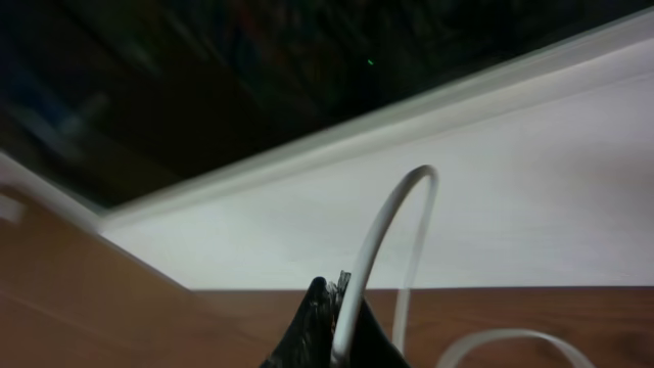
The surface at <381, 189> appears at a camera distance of 455mm.
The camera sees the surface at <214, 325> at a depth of 947mm.
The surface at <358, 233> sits 558mm from the camera.
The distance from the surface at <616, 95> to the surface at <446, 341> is 440mm.
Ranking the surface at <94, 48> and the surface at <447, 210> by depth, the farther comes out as the surface at <94, 48>.
